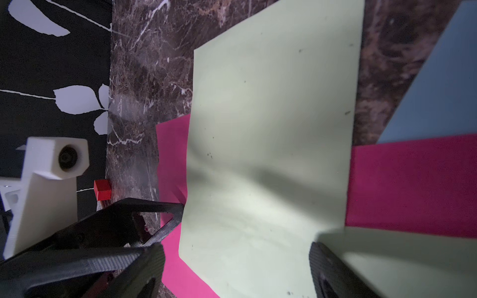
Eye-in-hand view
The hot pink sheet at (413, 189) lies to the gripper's right.
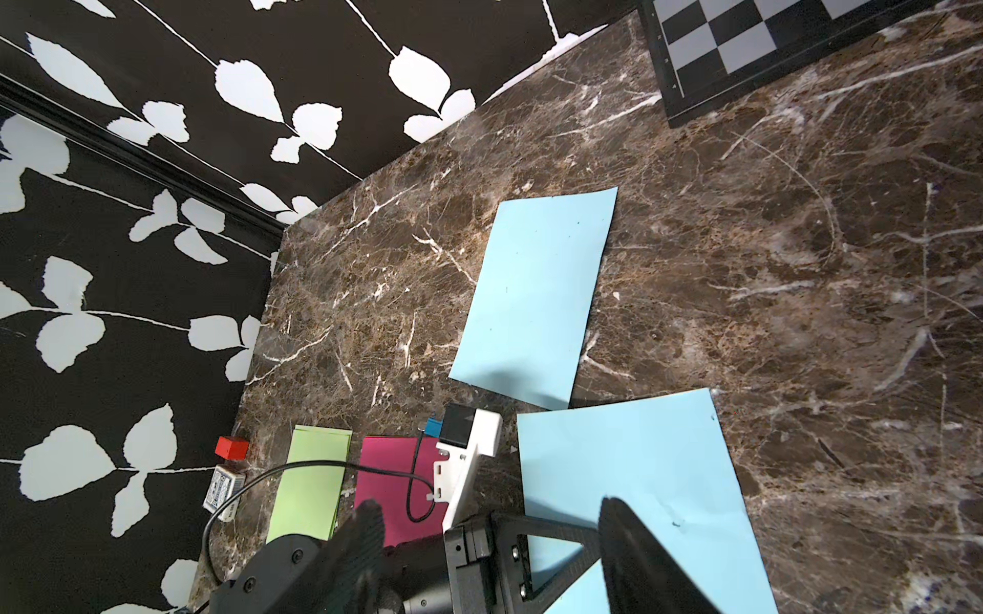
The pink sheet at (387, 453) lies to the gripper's left.
